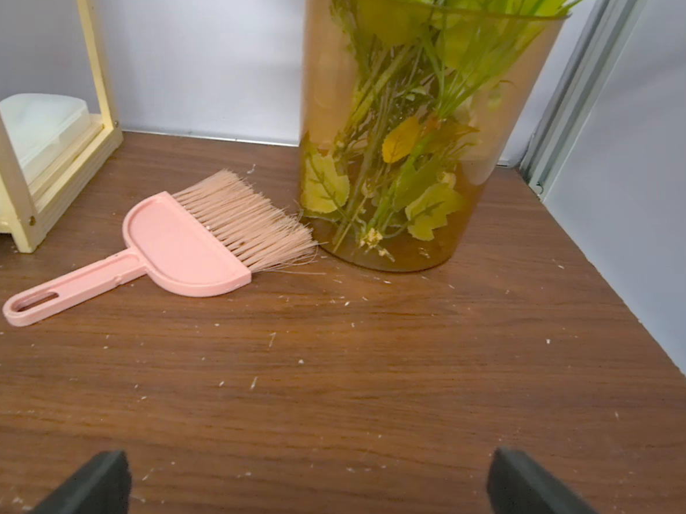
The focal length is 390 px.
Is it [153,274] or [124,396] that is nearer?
[124,396]

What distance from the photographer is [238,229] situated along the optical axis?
316 millimetres

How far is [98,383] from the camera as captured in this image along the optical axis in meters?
0.20

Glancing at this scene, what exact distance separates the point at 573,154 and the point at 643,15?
0.422 ft

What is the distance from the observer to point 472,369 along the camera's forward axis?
0.26 metres

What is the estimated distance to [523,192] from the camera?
463 millimetres

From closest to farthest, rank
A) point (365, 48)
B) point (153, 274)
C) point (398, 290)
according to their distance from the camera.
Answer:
point (365, 48), point (153, 274), point (398, 290)

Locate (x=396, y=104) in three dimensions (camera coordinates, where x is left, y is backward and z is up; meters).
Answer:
(-0.031, -0.241, 0.086)

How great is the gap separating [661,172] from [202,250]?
1.293 feet

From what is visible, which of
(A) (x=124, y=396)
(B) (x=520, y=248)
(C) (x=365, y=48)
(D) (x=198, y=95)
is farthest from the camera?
(D) (x=198, y=95)

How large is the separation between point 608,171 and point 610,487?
30.8 cm

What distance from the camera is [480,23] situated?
0.21 metres

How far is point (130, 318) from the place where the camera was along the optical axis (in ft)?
0.78

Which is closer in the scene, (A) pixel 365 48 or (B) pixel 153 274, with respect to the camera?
(A) pixel 365 48

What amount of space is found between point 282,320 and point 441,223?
134 mm

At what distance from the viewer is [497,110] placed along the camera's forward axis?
0.25 meters

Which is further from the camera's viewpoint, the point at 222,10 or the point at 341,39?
the point at 222,10

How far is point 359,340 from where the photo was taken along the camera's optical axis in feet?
0.85

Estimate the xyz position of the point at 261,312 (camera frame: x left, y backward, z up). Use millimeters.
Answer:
(56, -262, -36)

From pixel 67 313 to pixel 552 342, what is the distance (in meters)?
0.33

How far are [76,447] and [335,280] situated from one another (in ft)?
0.62

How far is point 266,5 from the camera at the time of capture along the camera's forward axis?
39.2 centimetres

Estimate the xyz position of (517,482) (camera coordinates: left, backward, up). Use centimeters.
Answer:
(-3.5, -8.5, -4.3)
